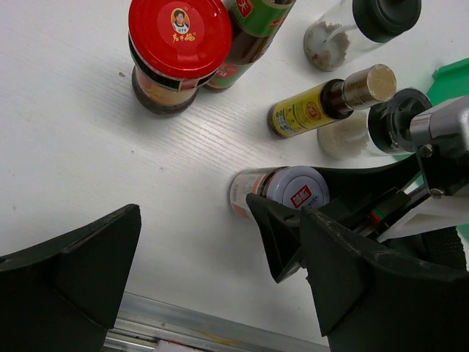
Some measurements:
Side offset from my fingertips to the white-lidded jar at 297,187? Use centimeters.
6.3 cm right

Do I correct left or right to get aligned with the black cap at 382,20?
right

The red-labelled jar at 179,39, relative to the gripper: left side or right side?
left

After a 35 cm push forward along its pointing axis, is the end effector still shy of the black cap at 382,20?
no

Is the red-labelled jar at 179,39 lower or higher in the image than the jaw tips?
higher

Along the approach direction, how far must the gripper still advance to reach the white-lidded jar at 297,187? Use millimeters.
70 mm

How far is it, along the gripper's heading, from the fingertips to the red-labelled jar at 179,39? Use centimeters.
9.9 cm

